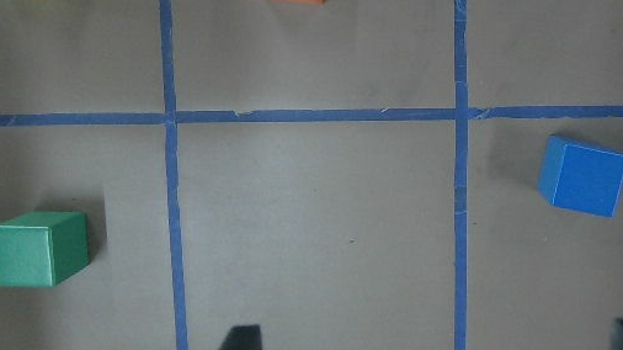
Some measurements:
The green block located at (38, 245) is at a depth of 0.45 m.
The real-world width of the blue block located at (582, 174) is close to 0.06 m.
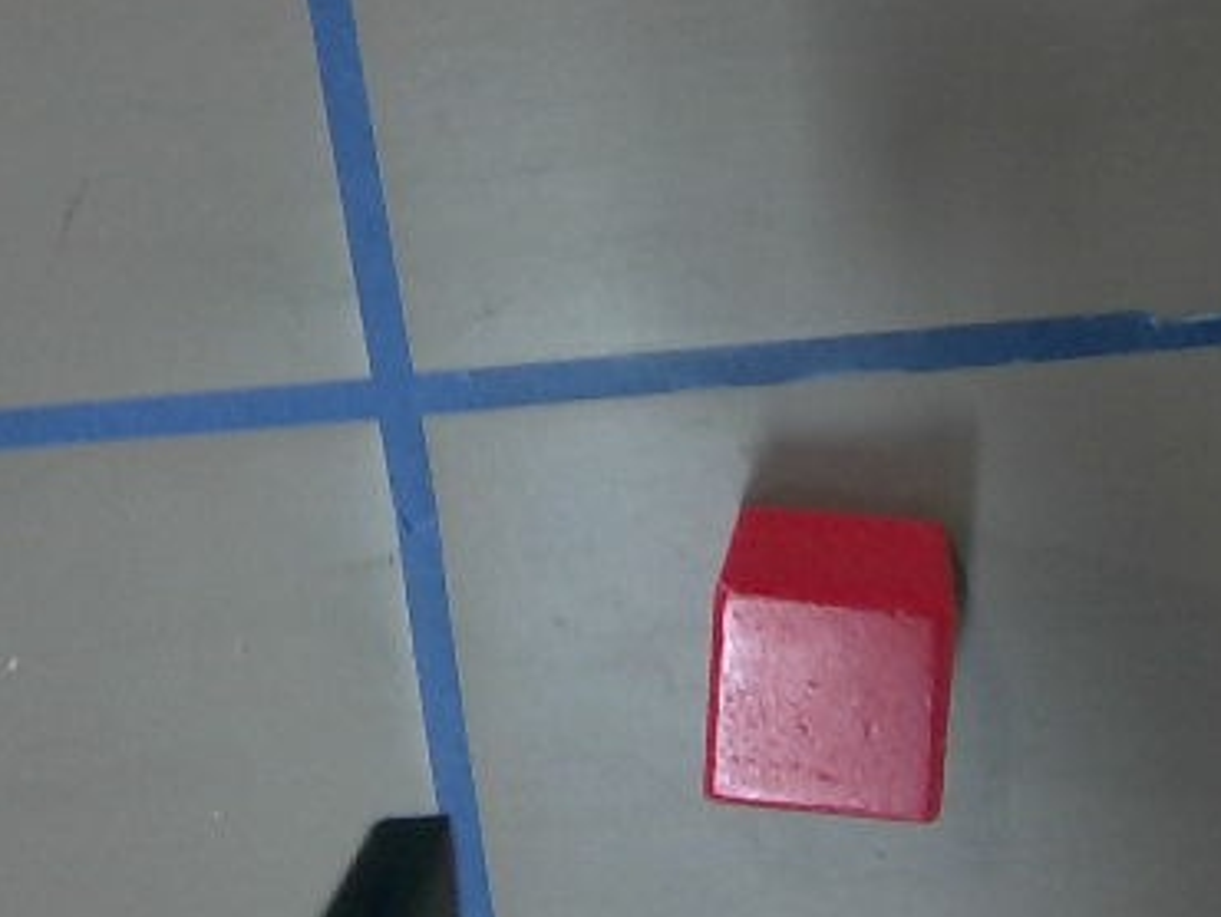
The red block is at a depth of 0.31 m.
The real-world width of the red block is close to 0.05 m.
